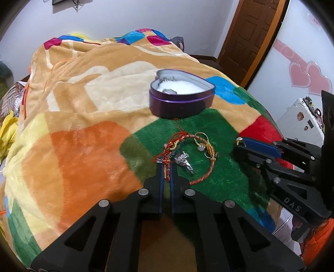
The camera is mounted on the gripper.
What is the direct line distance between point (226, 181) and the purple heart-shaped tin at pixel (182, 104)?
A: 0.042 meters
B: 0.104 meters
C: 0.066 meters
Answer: B
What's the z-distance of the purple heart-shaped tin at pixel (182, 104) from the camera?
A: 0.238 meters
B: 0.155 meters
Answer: B
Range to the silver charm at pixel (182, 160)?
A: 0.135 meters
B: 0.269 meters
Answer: A
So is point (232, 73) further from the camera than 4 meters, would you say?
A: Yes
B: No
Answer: B
